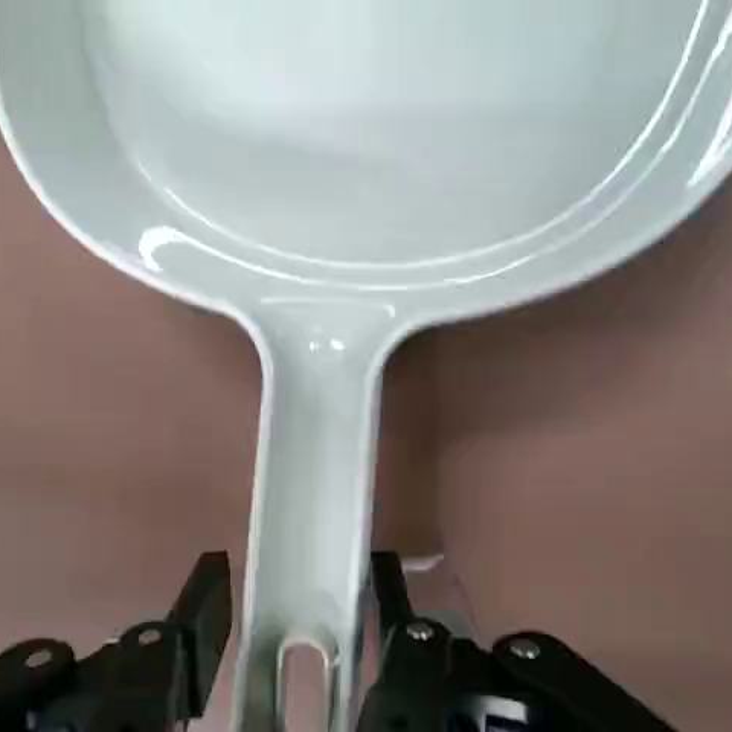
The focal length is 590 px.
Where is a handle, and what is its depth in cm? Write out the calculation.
Pixel: (325, 351)
Endpoints: (252, 514), (369, 521)
Size in pixels = √((369 − 252)² + (521 − 514)²) = 117 px
Real size ≈ 3.0 cm
Distance = focal length × real size / size in pixels = 590 × 3.0 / 117 = 15.1 cm
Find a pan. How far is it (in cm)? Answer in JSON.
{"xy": [345, 176], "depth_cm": 20.6}
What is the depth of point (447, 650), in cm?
10.2
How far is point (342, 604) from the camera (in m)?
0.15
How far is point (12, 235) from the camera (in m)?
0.23
